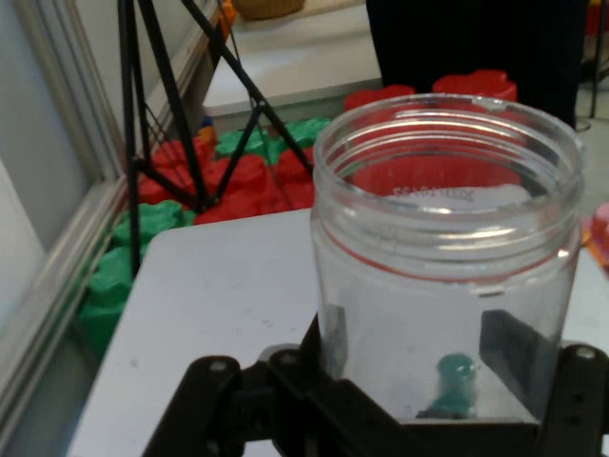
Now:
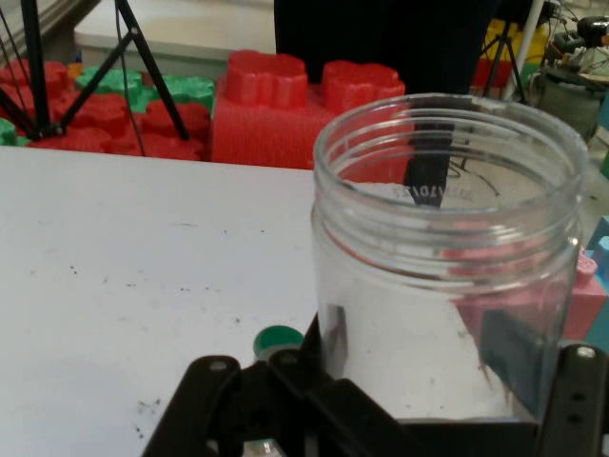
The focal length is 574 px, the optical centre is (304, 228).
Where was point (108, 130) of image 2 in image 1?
[252, 190]
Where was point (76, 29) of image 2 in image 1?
[204, 104]
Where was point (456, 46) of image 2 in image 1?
[557, 34]
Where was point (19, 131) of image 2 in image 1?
[185, 207]
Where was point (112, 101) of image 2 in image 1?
[251, 161]
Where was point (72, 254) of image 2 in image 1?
[263, 309]
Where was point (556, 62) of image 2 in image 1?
out of view
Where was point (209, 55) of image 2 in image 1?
[320, 95]
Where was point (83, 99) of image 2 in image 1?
[232, 166]
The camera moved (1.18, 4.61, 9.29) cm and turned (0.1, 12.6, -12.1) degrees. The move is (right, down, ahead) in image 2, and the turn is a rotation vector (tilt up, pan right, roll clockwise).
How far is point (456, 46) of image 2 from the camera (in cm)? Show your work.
Same point in image 1: (557, 34)
Lens distortion: small
With the camera's turn undone = (557, 34) rotated by (-0.1, -12.6, 12.1) degrees = (450, 90)
Parallax in y = 90 - 46 = 44 px
Pixels from centre = 90 - 228 = -138 px
Depth = (focal length · move down - pixels from centre · move ahead) / parallax = (574 · 4.61 - (-138) · 9.29) / 44 = (2646.14 - (-1282.02)) / 44 = 3928.16 / 44 = 89.3 cm
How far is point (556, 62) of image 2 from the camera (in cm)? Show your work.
Same point in image 1: out of view, so can't triangulate
Depth ≈ 267.2 cm
